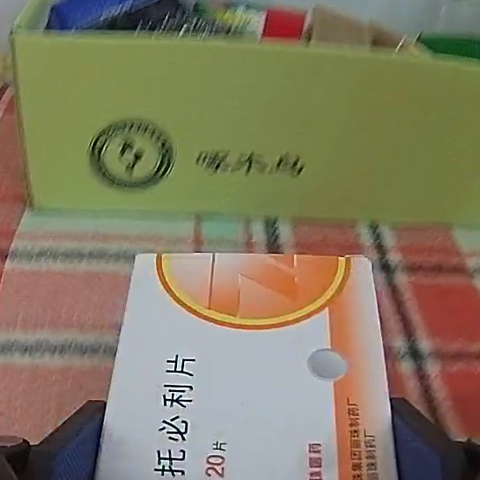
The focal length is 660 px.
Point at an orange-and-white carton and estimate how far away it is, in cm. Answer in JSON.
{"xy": [247, 472], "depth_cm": 12.8}
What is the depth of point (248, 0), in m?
0.376
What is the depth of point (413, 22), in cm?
39.0
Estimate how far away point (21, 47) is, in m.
0.230
